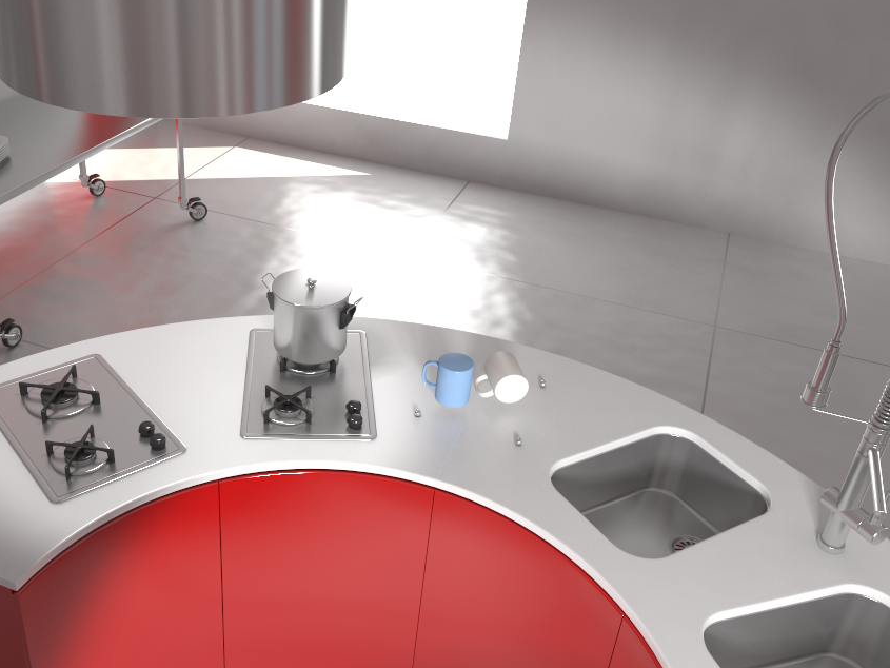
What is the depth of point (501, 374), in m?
2.14
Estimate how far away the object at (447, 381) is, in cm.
214.1
